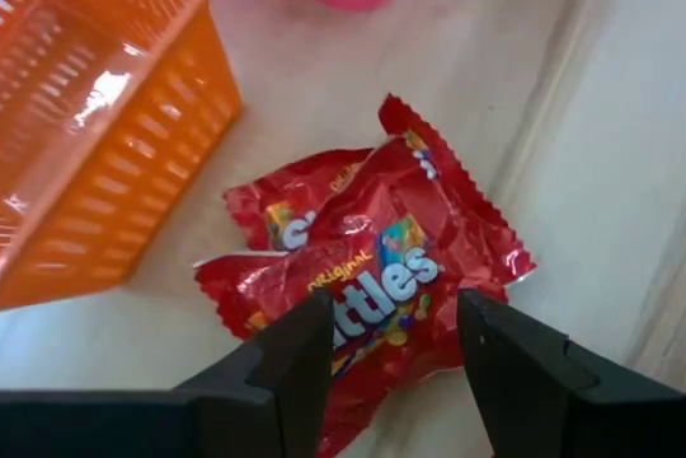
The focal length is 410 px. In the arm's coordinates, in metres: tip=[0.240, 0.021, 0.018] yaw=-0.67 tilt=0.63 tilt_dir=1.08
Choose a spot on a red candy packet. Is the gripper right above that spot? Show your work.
Red candy packet: at (410, 239)
Going straight down, the gripper lands at: (398, 306)
Offset right in the image ≈ 0.004 m
Offset up in the image ≈ 0.019 m
Image right, in the arm's axes = (cos(yaw), sin(yaw)) = (cos(-0.67), sin(-0.67)) = (0.784, -0.621)
Image up, in the arm's axes = (-sin(yaw), cos(yaw)) = (0.621, 0.784)
Move = offset right · image right + offset up · image up = 0.004 · (0.784, -0.621) + 0.019 · (0.621, 0.784) = (0.015, 0.012) m
Goal = tip + move = (0.240, 0.021) + (0.015, 0.012) = (0.255, 0.033) m
Length of the move = √(0.015² + 0.012²) = 0.019 m
Lined up (within 0.02 m)? 0.019 < 0.02, so yes
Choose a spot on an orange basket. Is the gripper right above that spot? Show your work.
Orange basket: at (94, 97)
Going straight down, the gripper lands at: (398, 306)
Offset right in the image ≈ -0.129 m
Offset up in the image ≈ 0.092 m
Image right, in the arm's axes = (cos(yaw), sin(yaw)) = (cos(-0.67), sin(-0.67)) = (0.784, -0.621)
Image up, in the arm's axes = (-sin(yaw), cos(yaw)) = (0.621, 0.784)
Move = offset right · image right + offset up · image up = -0.129 · (0.784, -0.621) + 0.092 · (0.621, 0.784) = (-0.044, 0.152) m
Goal = tip + move = (0.240, 0.021) + (-0.044, 0.152) = (0.196, 0.173) m
Length of the move = √((-0.044)² + 0.152²) = 0.158 m
Lined up (within 0.02 m)? 0.158 ≥ 0.02, so no
